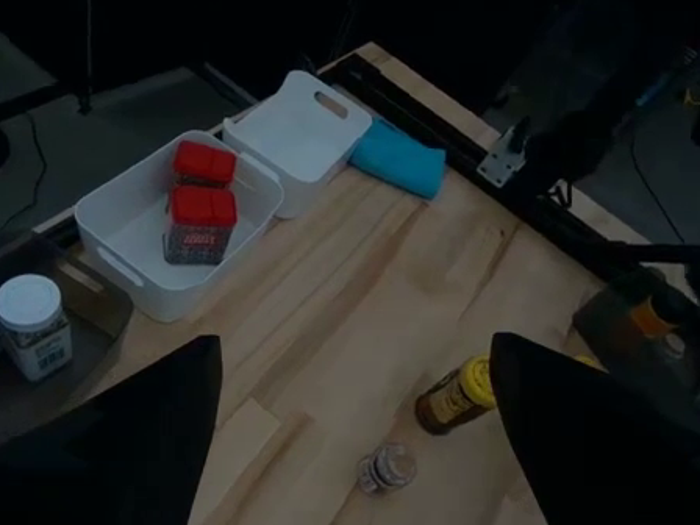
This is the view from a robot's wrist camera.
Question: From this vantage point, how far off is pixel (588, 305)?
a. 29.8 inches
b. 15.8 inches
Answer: a

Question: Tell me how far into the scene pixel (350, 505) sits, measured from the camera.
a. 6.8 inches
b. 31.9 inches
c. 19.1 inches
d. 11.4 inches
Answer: c

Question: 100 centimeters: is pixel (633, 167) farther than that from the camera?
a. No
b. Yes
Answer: b

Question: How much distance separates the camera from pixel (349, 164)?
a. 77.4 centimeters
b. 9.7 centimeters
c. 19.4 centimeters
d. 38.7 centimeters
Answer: a

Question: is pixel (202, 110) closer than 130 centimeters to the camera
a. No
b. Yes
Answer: a

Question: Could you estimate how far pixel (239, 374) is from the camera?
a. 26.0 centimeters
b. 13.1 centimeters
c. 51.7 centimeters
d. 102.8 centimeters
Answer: c

